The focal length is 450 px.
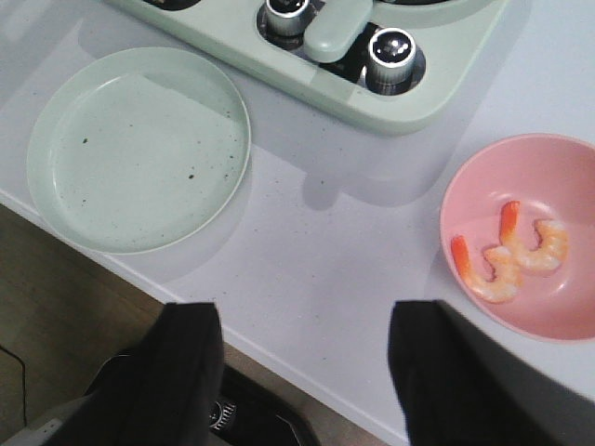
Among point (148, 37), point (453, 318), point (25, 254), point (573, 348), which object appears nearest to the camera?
point (453, 318)

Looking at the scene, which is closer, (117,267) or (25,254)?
(117,267)

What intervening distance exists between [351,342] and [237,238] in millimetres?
117

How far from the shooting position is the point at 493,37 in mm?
398

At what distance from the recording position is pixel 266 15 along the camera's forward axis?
339 mm

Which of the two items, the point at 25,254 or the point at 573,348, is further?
the point at 25,254

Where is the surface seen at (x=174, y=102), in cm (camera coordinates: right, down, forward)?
(-11.0, -9.6, 39.5)

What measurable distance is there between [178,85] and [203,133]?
2.14 inches

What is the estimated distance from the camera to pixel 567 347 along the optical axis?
0.317m

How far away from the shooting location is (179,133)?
38.5cm

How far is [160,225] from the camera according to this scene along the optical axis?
0.359m

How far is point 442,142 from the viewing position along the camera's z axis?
37.1cm

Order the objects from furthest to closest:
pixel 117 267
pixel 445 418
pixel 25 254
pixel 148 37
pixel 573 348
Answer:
pixel 25 254 > pixel 148 37 > pixel 117 267 > pixel 573 348 > pixel 445 418

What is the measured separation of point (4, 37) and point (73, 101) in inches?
4.85

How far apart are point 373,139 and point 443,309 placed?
11.37 inches

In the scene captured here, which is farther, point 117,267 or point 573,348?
point 117,267

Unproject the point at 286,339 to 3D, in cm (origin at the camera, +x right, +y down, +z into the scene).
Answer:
(-1.1, 9.2, 33.2)

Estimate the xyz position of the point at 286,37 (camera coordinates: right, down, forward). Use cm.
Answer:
(-1.1, -13.1, 34.0)

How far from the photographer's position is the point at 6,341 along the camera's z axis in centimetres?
113.1

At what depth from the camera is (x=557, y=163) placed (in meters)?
0.315

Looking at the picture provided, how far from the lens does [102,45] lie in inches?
16.95

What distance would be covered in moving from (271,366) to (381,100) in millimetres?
204

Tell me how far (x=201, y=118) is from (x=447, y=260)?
0.762 feet
